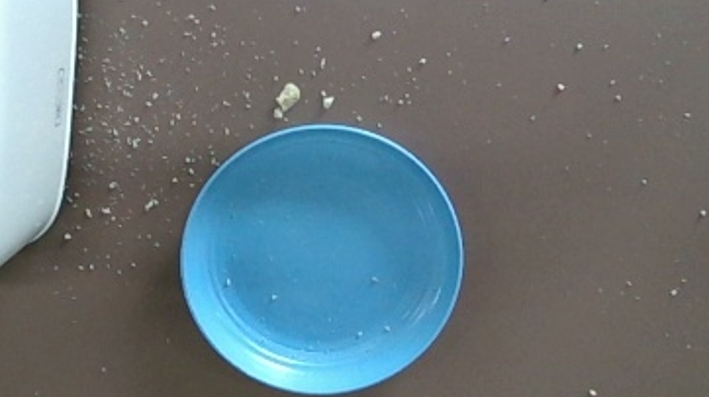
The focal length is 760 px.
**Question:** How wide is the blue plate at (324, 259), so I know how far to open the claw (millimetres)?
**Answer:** approximately 199 millimetres

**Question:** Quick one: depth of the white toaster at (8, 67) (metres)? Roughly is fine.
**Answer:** approximately 0.40 metres

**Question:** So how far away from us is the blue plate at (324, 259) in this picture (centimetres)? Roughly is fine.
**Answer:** approximately 55 centimetres

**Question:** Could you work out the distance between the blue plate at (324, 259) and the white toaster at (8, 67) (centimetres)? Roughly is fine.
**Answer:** approximately 26 centimetres

